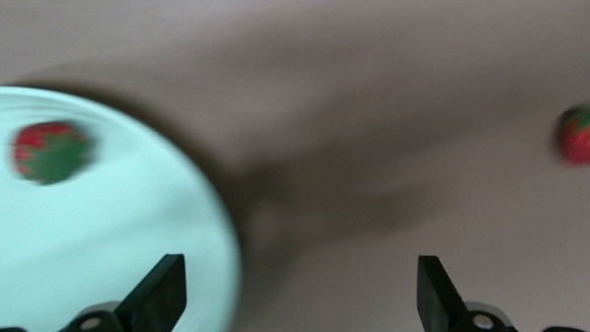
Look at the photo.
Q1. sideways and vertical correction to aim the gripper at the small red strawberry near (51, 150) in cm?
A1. left: 12.2 / up: 4.3

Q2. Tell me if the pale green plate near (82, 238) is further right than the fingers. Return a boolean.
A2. false

